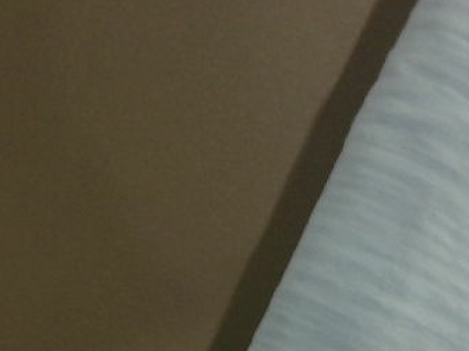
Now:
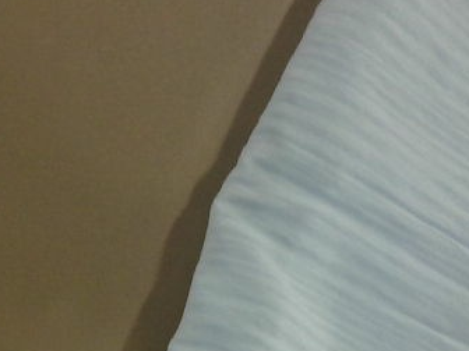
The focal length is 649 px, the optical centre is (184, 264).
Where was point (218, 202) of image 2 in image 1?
[359, 123]
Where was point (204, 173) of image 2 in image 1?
[339, 83]
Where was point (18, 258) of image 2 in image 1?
[102, 192]
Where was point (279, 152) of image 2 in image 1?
[443, 52]
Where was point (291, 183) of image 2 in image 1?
[456, 93]
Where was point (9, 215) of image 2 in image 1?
[90, 136]
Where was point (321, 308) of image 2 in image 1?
out of view
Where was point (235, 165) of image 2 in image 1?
[378, 72]
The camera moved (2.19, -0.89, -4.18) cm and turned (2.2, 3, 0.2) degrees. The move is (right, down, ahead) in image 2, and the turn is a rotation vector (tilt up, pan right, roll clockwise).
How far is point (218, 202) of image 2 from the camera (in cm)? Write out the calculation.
Same point in image 1: (359, 123)
Lens distortion: small
With the camera's turn undone = (359, 123) rotated by (-2.2, -3, -0.2) degrees = (321, 150)
Shift in x = 321 - 218 = 103 px
Pixels from centre = 321 - 184 = 137 px
Depth = (focal length * move right - pixels from centre * move ahead) / shift = (649 * 2.19 - 137 * (-4.18)) / 103 = (1421.31 - (-572.66)) / 103 = 1993.97 / 103 = 19.4 cm
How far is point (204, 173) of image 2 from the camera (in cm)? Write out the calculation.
Same point in image 1: (339, 83)
Lens distortion: small
With the camera's turn undone = (339, 83) rotated by (-2.2, -3, -0.2) degrees = (302, 111)
Shift in x = 302 - 204 = 98 px
Pixels from centre = 302 - 184 = 118 px
Depth = (focal length * move right - pixels from centre * move ahead) / shift = (649 * 2.19 - 118 * (-4.18)) / 98 = (1421.31 - (-493.24)) / 98 = 1914.55 / 98 = 19.5 cm
